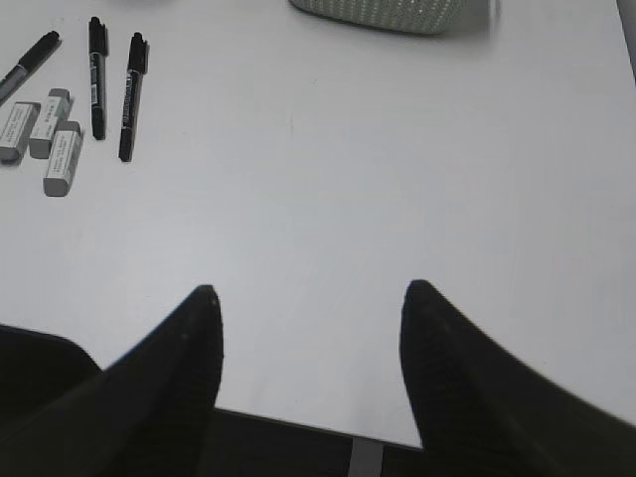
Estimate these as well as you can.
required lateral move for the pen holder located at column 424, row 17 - Right.
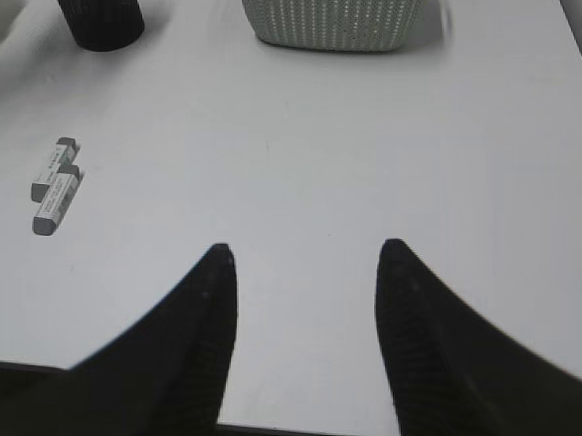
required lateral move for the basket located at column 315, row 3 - Right.
